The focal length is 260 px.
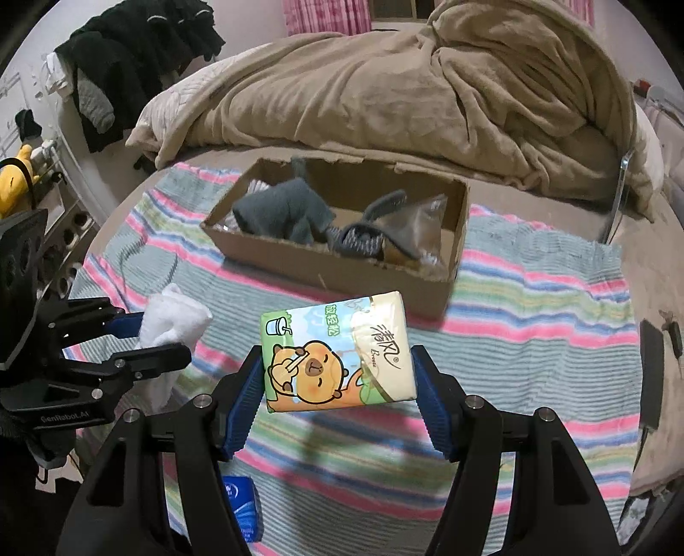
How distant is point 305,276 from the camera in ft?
0.82

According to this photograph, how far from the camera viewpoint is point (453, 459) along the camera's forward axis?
2.40 inches

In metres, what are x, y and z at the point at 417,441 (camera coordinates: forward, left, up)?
(0.171, -0.062, -0.125)

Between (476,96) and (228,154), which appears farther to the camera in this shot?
(228,154)

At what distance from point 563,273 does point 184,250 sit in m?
0.50

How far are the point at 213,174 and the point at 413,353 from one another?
470mm

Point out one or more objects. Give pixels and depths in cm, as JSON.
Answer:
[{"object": "cartoon-print tissue pack", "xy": [338, 351], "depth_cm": 10.1}]

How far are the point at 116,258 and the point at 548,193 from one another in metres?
0.75

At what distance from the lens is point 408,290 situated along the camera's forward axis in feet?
0.63

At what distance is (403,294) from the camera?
0.666 feet

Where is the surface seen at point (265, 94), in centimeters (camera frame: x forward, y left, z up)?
(43.9, 15.1, 38.9)

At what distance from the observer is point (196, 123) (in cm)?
52.0

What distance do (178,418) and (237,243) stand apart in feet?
0.68

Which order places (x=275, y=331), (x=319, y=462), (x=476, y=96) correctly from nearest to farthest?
1. (x=275, y=331)
2. (x=319, y=462)
3. (x=476, y=96)

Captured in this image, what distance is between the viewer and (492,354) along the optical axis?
0.618 feet

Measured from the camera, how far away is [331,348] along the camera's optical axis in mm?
102

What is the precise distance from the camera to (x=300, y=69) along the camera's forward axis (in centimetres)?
44.5
